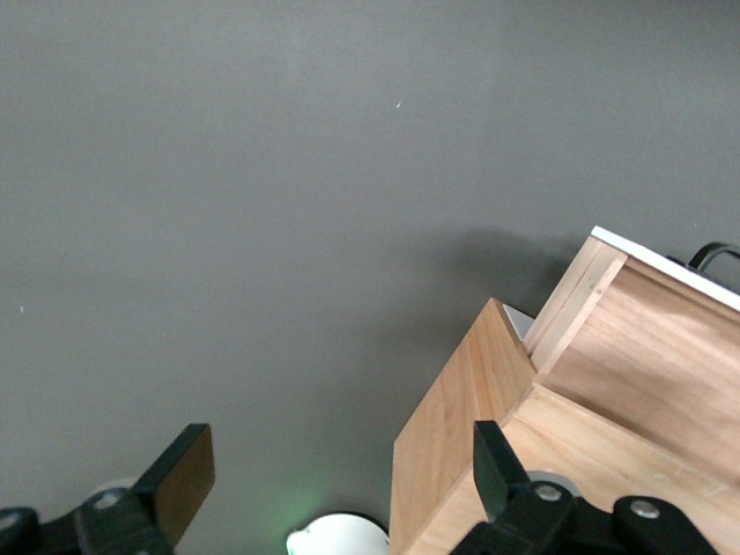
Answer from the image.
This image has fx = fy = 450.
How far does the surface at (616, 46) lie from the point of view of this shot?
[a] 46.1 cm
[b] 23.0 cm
[a] 46.1 cm
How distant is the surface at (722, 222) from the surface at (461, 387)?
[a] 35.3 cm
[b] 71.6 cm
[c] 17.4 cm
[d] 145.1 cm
[a] 35.3 cm
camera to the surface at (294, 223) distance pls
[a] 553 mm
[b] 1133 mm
[a] 553 mm
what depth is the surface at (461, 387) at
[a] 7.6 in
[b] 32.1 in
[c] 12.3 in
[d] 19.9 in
[d] 19.9 in
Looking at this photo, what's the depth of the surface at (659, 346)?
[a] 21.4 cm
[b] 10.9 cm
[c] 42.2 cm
[c] 42.2 cm
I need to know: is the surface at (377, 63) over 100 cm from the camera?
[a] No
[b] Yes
[a] No
